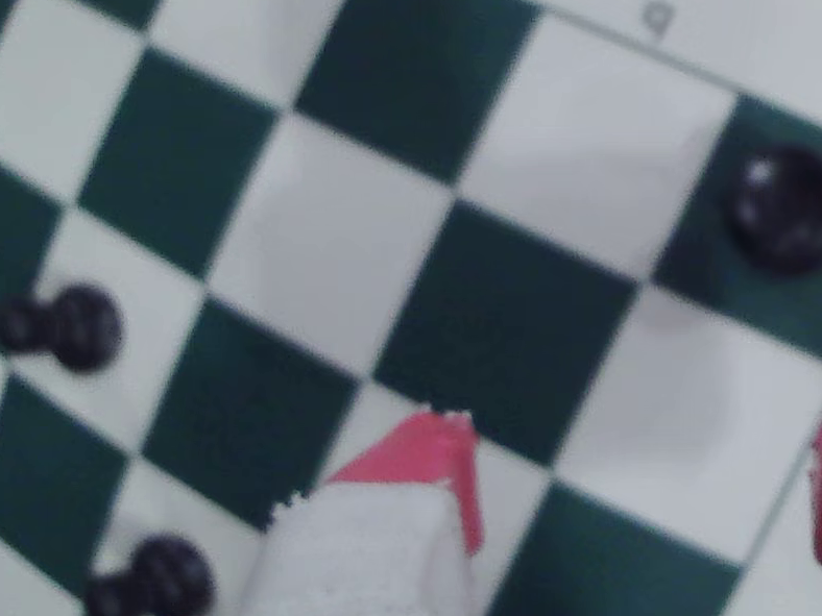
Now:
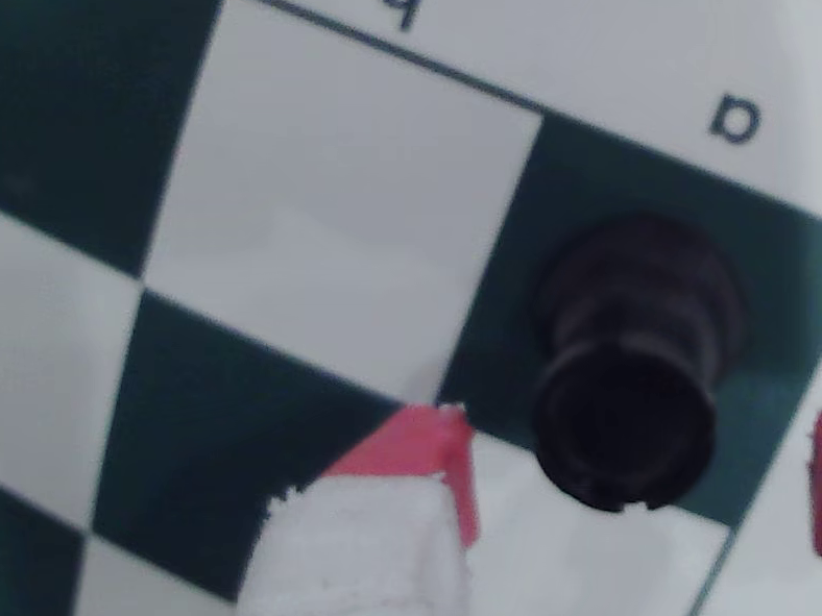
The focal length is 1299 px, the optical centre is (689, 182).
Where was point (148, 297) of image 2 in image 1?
[459, 203]
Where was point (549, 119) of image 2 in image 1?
[741, 96]
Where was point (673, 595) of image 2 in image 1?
[800, 428]
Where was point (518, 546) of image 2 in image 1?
[695, 386]
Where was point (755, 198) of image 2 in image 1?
out of view
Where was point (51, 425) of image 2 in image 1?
[358, 298]
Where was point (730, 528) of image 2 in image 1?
out of view
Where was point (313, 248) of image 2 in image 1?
[582, 172]
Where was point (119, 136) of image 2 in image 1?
[458, 97]
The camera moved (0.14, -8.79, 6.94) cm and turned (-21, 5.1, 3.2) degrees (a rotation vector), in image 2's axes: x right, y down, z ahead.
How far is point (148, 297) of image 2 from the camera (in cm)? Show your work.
In image 1: (459, 203)
Lens distortion: too large to triangulate
Depth ~ 14.0 cm
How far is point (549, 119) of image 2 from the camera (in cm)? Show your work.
In image 1: (741, 96)
Lens distortion: small
Corrected for the turn = (741, 96) rotated by (21, -5.1, -3.2) degrees = (604, -418)
Shift in y = -418 - 119 = -537 px
Pixels from centre = -418 - 182 = -600 px
Depth = (focal length * move down - pixels from centre * move ahead) / shift = (1299 * (-8.79) - (-600) * 6.94) / (-537) = (-11418.21 - (-4164)) / (-537) = -7254.21 / (-537) = 13.5 cm
